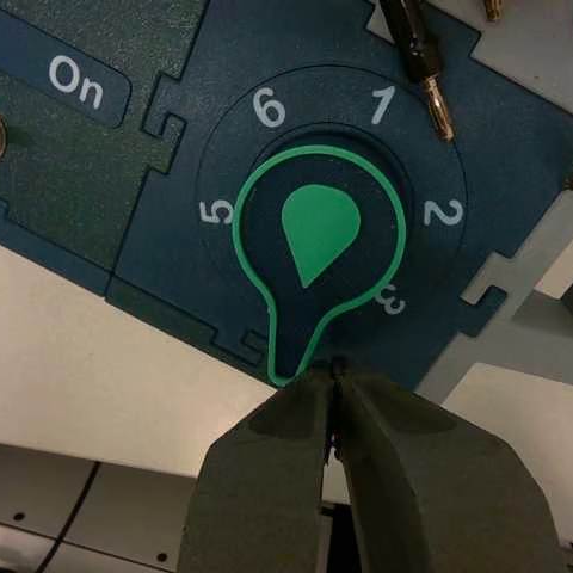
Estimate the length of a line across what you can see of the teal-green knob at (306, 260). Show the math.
Actual span ≈ 4.0 cm
Edges: (248, 276), (405, 233)
Apparent span = √((405 − 248)² + (276 − 233)²) = 163 px
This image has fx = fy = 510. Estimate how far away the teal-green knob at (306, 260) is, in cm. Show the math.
Distance from the camera = focal length × actual span ÷ apparent span = 510 × 4.0 ÷ 163 = 12.5 cm
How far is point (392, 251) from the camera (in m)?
0.121
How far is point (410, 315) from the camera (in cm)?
14.7
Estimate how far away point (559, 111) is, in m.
0.120
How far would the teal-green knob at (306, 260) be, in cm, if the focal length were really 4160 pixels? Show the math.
Distance from the camera = focal length × actual span ÷ apparent span = 4160 × 4.0 ÷ 163 = 102.1 cm
